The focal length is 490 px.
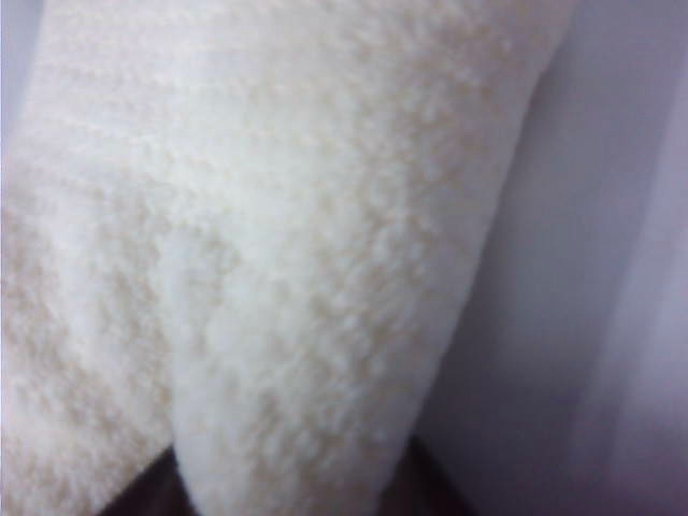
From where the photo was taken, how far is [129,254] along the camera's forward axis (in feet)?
0.443

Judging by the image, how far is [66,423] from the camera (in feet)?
0.422

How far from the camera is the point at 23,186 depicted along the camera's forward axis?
0.568 ft

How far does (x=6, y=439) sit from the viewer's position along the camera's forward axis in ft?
0.453

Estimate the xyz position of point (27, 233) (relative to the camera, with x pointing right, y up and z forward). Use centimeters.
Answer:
(-10.8, 0.8, 16.5)

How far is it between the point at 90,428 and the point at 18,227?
0.271 ft

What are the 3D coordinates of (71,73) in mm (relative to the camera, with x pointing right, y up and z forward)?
(-102, 67, 179)

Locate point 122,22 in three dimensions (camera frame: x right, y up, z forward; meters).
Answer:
(-0.076, 0.078, 0.163)

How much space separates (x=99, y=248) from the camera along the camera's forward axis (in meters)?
0.138

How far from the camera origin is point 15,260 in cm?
16.2

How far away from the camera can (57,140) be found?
172 mm

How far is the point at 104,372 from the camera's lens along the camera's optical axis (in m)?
0.129

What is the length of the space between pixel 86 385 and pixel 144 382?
19 mm

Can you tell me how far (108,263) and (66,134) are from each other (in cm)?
6.4

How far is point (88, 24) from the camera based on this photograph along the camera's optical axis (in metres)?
0.177

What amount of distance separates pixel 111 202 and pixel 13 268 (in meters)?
0.049
